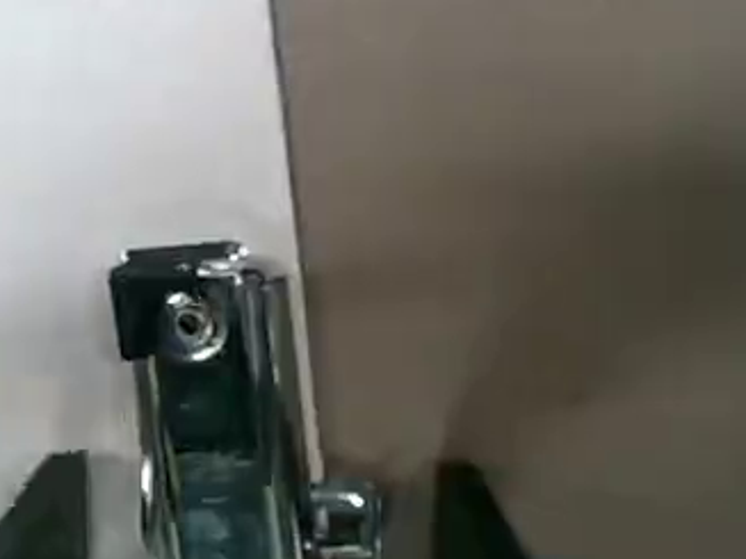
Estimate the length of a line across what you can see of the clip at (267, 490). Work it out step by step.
Actual size ~ 3.6 cm
Edge pixels: (140, 507), (357, 479)
Apparent size = sqrt((357 - 140)**2 + (507 - 479)**2) = 219 px
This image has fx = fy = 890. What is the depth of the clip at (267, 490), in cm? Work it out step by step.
Depth = focal length * actual size / apparent size = 890 * 3.6 / 219 = 14.6 cm
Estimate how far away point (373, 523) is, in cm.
14.5
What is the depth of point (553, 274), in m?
0.14
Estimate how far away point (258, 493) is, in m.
0.14
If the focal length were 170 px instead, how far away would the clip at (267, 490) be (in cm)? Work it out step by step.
Depth = focal length * actual size / apparent size = 170 * 3.6 / 219 = 2.8 cm
